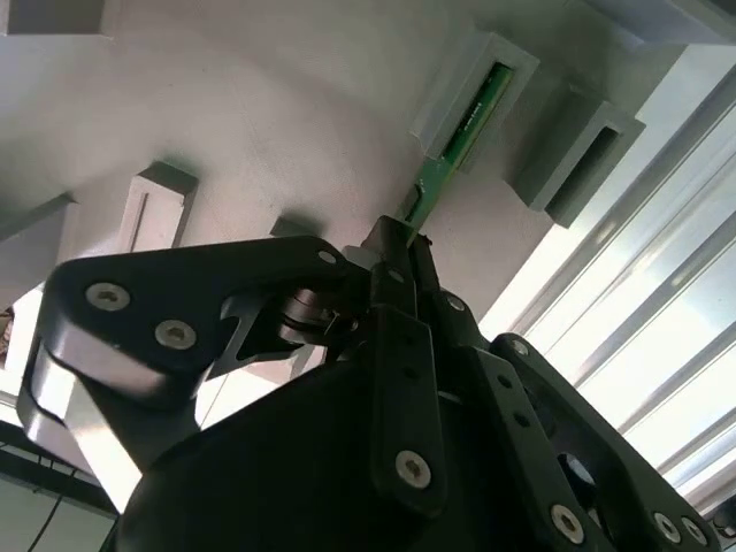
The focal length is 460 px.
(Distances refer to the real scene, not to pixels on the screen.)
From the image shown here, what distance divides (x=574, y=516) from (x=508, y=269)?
0.11 m

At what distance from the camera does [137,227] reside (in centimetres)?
15.8

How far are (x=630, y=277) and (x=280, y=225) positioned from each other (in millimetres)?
138

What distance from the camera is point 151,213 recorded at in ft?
0.51

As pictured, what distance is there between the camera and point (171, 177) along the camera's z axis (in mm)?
152

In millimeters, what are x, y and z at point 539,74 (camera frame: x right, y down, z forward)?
(53, -61, 138)

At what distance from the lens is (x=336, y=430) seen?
7.5 cm

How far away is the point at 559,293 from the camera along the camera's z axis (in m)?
0.18

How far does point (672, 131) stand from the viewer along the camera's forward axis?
153mm

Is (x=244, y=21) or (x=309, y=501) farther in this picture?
(x=244, y=21)

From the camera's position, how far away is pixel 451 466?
0.255 feet

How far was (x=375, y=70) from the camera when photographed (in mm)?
139

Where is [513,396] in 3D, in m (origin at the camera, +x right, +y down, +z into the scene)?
(0.030, 0.025, 0.092)

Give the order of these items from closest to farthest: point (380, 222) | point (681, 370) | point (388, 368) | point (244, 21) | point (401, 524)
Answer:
point (401, 524) < point (388, 368) < point (244, 21) < point (380, 222) < point (681, 370)

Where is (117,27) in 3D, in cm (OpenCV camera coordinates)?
(-7.5, -7.4, 13.5)

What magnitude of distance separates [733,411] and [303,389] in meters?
0.23

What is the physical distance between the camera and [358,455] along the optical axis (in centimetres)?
7.0

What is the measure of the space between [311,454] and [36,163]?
153 millimetres

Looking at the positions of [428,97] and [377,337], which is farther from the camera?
[428,97]

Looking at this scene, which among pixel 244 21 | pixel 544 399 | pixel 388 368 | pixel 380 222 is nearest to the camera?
pixel 388 368

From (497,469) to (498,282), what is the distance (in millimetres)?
106

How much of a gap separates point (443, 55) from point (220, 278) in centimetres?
9.7
